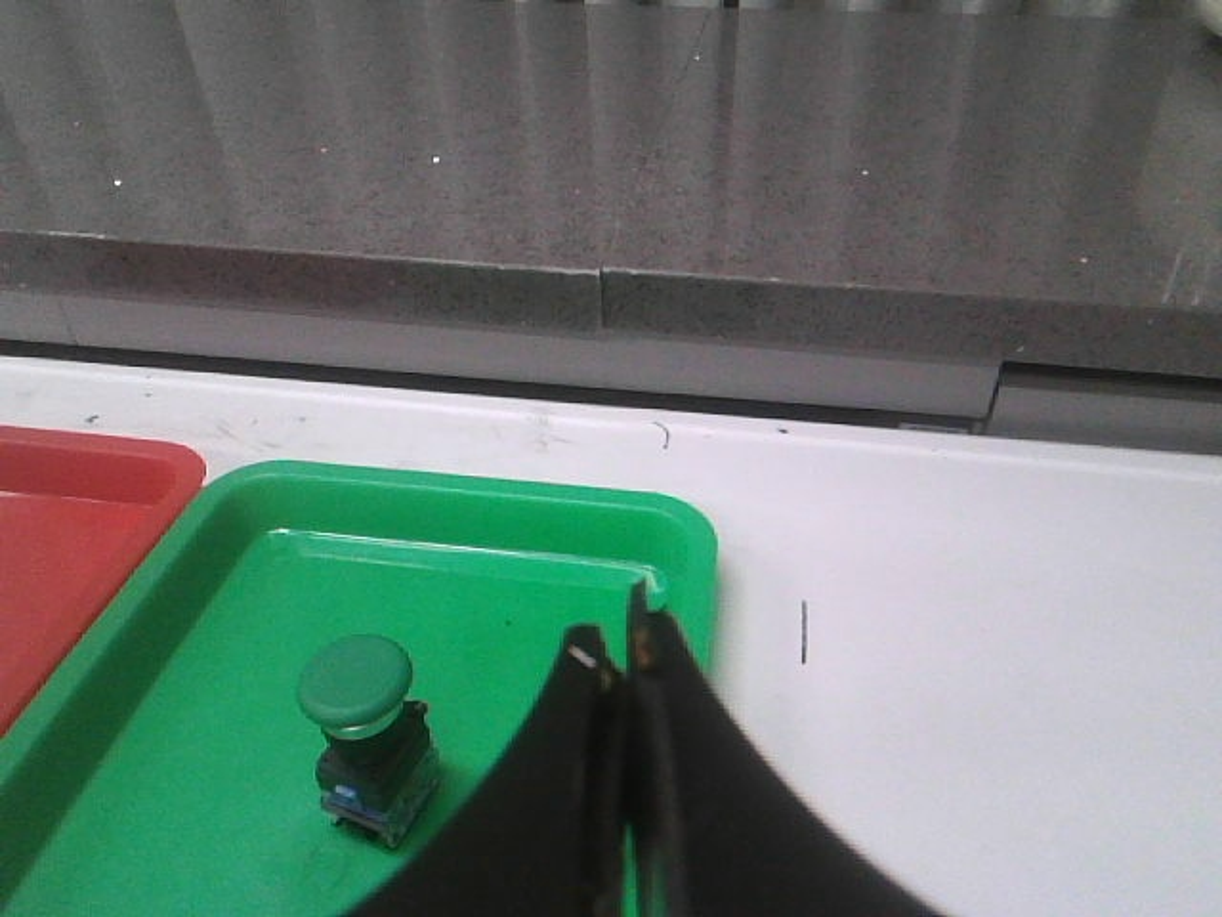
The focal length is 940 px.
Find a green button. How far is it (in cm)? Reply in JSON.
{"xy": [354, 686], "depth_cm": 31.5}
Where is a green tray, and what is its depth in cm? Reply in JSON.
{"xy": [159, 793], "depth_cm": 36.7}
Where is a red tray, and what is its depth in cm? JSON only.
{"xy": [86, 501], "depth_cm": 51.4}
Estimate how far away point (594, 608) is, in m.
0.446
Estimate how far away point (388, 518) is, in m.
0.481
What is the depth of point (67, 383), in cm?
61.7
